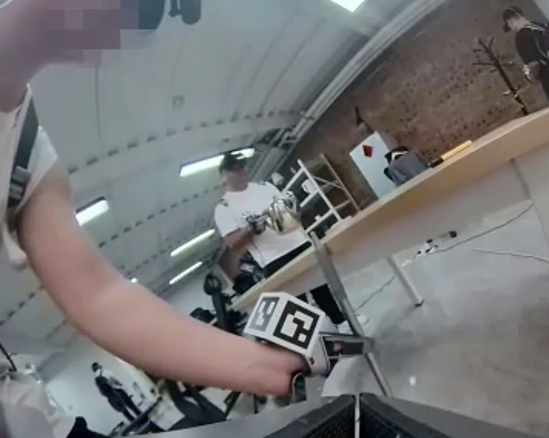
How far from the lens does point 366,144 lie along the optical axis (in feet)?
9.155

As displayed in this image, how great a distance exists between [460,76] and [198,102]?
2901mm

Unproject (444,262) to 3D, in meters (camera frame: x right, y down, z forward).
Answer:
(1.268, 0.280, 1.430)

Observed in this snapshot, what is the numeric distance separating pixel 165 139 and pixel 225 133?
733mm

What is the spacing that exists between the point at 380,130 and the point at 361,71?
0.866m

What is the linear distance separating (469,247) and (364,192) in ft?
7.436

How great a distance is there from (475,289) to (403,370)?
629 mm

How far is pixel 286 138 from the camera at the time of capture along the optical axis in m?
3.806

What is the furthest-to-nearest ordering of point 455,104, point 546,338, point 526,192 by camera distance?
point 455,104 → point 546,338 → point 526,192

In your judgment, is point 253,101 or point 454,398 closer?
point 454,398

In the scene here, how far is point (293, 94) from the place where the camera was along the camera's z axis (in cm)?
326.0

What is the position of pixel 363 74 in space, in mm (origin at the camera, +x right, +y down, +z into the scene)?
(1069, -2065, 3014)

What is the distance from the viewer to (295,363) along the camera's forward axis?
252 mm

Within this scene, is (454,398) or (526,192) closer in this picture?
(526,192)

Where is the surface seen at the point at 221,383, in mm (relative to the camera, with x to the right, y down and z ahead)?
(-76, 186, 242)

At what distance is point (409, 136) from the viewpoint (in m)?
2.832

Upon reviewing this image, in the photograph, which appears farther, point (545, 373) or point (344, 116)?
point (344, 116)

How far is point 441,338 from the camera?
773 mm

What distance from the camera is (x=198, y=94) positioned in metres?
2.425

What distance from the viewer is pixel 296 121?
12.096 ft

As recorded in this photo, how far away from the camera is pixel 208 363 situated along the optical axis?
0.245 meters

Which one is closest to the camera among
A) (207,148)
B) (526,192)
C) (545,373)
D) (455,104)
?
(526,192)

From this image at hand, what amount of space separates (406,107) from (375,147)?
783 millimetres
